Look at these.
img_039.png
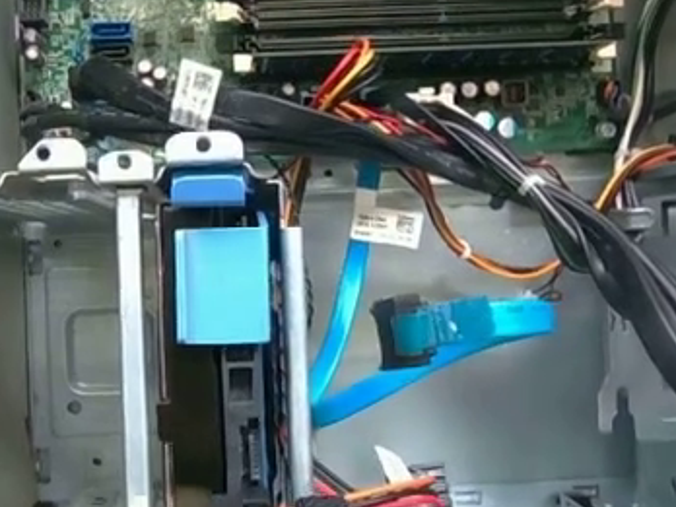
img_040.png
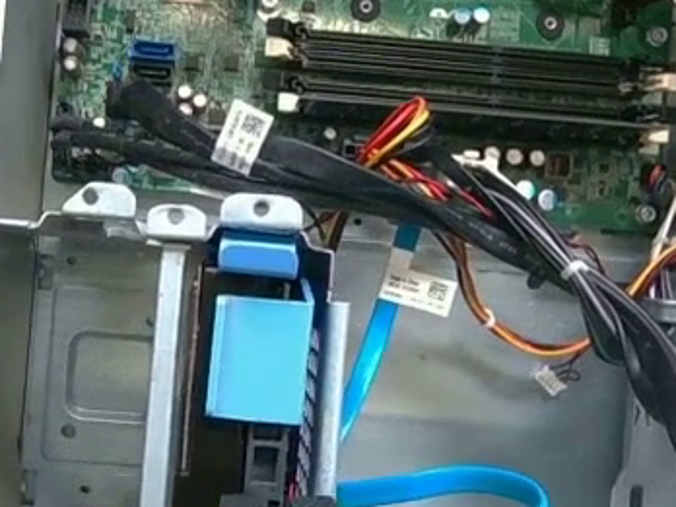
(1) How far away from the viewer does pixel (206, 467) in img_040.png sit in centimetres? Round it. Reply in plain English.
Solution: Maybe 17 cm.
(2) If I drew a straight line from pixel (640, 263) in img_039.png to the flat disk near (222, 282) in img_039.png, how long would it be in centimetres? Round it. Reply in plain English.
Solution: Straight line: 14 cm.
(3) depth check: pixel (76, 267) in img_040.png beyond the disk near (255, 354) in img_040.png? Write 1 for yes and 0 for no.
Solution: 1
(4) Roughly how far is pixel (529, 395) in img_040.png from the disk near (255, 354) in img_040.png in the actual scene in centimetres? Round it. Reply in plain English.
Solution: ~20 cm
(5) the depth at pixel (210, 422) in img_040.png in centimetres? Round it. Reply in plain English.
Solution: That's 17 cm.
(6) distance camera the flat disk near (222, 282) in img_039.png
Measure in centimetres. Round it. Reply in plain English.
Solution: Around 17 cm.
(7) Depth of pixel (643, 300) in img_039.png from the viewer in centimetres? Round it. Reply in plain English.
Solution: Somewhere near 24 cm.
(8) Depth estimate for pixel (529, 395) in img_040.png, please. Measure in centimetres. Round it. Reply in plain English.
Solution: Looks like 34 cm.
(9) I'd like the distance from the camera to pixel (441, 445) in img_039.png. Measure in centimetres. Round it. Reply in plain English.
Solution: Estimated at 34 cm.
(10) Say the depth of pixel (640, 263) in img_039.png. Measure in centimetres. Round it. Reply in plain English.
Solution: 25 cm, roughly.
